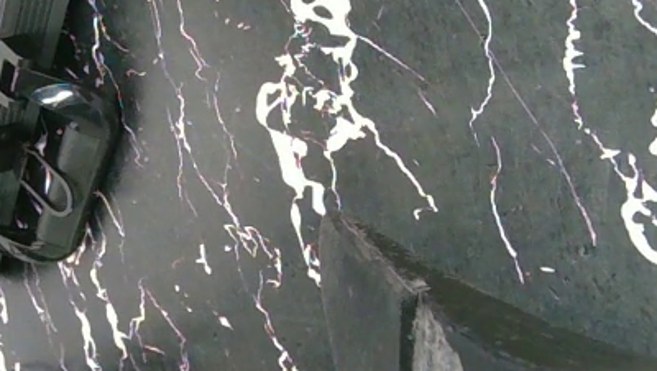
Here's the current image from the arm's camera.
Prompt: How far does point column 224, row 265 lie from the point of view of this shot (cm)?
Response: 36.0 centimetres.

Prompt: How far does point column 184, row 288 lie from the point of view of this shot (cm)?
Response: 38.3 centimetres.

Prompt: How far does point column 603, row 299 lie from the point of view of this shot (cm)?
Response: 26.3 centimetres.

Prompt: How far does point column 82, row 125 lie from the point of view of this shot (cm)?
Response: 36.0 centimetres.

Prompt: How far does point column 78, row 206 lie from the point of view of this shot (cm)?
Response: 39.2 centimetres.

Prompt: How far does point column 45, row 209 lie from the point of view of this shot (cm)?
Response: 39.1 centimetres.

